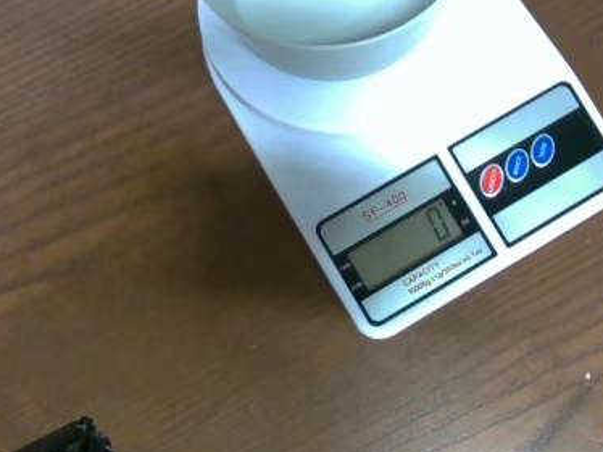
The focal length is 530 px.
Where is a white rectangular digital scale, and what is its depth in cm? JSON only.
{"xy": [440, 160], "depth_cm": 24.6}
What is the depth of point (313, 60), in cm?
20.5
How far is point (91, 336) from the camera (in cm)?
26.2
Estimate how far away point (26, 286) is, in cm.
26.8
